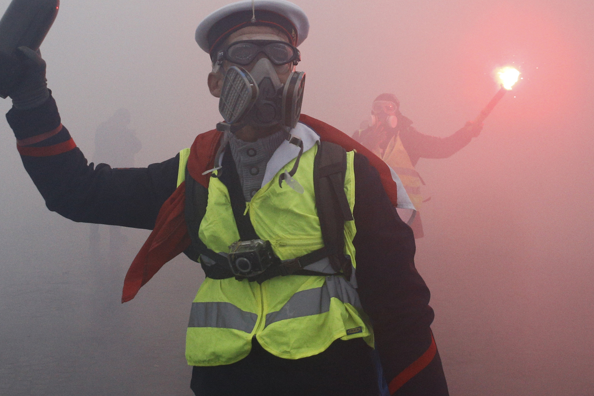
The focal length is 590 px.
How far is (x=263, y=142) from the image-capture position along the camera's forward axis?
5.29 ft

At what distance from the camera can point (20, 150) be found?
5.35ft

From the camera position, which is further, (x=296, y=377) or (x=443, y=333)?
(x=443, y=333)

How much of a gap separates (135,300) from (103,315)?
66 centimetres

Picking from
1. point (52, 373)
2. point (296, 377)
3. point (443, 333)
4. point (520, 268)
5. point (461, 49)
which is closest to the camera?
point (296, 377)

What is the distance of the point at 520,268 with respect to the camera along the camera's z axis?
27.5 feet

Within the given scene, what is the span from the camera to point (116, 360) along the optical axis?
15.1ft

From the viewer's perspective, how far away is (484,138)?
12.4 meters

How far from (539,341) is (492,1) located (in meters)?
5.88

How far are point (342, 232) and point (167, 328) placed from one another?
14.3 feet

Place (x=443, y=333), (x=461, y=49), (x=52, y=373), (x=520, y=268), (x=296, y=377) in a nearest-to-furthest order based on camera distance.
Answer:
(x=296, y=377)
(x=52, y=373)
(x=443, y=333)
(x=520, y=268)
(x=461, y=49)

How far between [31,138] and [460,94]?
11.4 m

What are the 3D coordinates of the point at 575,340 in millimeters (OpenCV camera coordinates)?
(2462, 1257, 5350)

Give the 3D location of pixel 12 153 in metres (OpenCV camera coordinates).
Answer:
(-6.45, -1.01, 13.21)

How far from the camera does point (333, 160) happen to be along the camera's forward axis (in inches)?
60.0

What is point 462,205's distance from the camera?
12.4 m

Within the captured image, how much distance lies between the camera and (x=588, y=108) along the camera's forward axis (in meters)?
9.64

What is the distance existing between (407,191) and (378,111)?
2.46 feet

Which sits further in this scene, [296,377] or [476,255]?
[476,255]

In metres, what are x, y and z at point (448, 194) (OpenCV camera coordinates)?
(3.25, -0.08, 12.89)

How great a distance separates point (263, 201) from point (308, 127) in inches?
11.3

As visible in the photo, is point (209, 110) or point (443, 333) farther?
point (209, 110)

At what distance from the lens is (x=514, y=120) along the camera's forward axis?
11549 mm
